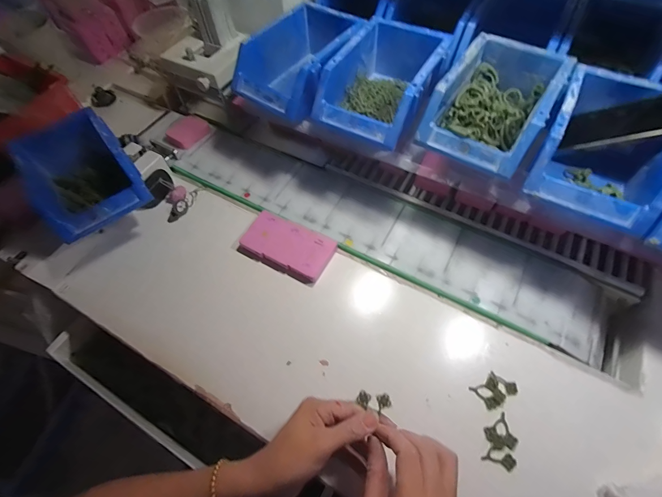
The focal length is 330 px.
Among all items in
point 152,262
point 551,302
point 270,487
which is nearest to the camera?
point 270,487

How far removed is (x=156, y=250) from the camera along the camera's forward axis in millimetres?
517

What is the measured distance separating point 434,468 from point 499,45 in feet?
1.638

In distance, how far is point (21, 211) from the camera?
0.496m

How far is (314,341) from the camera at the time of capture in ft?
2.494

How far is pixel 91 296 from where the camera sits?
0.486 meters

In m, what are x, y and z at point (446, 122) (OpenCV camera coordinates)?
(0.146, -0.159, 0.419)

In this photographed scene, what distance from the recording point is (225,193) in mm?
550

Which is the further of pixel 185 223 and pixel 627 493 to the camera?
pixel 185 223

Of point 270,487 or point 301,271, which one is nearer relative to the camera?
point 270,487

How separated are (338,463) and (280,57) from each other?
56.7 centimetres

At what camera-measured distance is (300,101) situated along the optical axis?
0.441 m

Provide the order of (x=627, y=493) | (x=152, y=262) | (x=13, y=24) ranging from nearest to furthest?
(x=627, y=493) → (x=152, y=262) → (x=13, y=24)

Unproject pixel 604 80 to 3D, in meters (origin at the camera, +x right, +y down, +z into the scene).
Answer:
(0.321, -0.197, 0.390)

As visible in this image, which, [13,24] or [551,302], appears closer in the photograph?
[551,302]

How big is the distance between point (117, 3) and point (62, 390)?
1.046 meters

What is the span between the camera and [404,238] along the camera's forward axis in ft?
1.606

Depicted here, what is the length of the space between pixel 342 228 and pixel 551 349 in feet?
1.035

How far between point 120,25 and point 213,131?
1.512 ft

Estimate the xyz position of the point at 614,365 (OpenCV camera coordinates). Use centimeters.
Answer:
(36.0, 14.9, 42.2)

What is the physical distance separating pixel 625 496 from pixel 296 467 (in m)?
0.316

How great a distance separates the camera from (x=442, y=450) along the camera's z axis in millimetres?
296

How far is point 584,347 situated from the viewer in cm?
40.9
